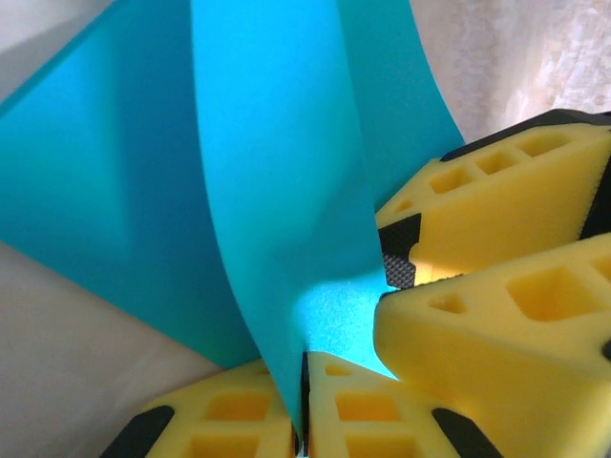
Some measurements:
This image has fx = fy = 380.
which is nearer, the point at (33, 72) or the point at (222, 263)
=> The point at (33, 72)
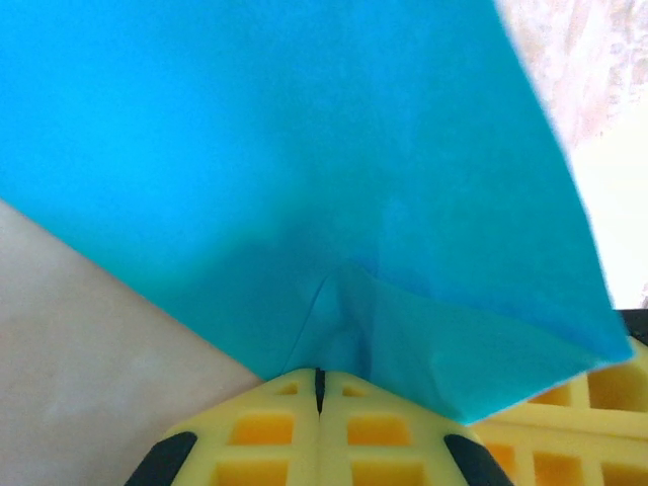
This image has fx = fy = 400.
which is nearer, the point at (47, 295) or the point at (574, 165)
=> The point at (47, 295)
